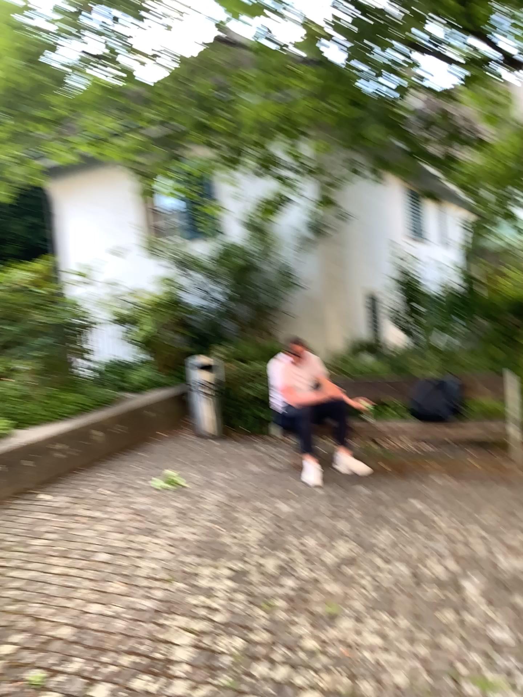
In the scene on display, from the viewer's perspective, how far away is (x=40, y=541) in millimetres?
3449

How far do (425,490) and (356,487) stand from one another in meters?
0.45

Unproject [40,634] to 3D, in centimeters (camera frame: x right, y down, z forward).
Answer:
(-93, 125, 246)

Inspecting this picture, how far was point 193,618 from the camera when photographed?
2486mm

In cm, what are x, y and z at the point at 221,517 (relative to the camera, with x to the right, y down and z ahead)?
(-25, 110, 362)

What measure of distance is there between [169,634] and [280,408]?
8.19 feet

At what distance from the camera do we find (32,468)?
4750mm

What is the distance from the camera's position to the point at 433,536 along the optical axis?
3096mm

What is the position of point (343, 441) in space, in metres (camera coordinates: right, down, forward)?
(0.69, 0.84, 4.84)

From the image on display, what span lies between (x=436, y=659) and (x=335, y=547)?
1.01 meters

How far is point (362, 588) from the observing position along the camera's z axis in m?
2.61

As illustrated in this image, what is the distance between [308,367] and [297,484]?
1.08 m

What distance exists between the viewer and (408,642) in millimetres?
2186

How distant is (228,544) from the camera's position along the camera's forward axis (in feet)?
10.5

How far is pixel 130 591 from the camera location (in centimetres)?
277

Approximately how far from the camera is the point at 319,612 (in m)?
2.44
